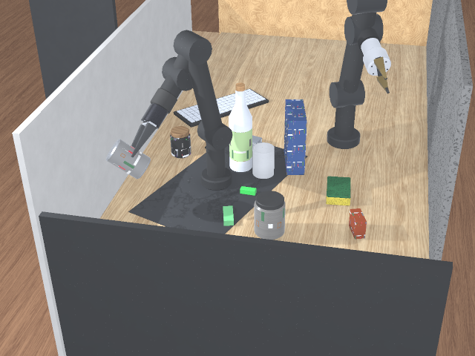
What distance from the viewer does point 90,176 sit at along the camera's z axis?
95.98 inches

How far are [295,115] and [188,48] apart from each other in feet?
1.528

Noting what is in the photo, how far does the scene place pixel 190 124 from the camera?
2629 mm

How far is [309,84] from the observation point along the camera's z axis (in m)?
2.942

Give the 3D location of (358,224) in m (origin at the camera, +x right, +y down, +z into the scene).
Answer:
(0.344, 0.132, 2.020)

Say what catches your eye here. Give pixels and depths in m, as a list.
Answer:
- jar [180, 142]: 2.404 m
- sponge [338, 190]: 2.201 m

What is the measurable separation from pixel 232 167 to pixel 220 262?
686 mm

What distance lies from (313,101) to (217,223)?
2.928 feet

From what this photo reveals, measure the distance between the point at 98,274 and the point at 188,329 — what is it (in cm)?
28.0

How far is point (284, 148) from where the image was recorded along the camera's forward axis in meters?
2.436

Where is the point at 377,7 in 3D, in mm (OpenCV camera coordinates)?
(421, -515, 2134)

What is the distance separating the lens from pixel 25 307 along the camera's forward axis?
2.779 meters

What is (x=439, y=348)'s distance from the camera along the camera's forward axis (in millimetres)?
2568

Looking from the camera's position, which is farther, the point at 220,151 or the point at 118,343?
the point at 220,151

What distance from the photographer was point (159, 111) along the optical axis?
2039 millimetres

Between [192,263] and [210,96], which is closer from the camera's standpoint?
[192,263]

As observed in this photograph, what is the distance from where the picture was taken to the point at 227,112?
270.4 cm

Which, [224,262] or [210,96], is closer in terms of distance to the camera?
[224,262]
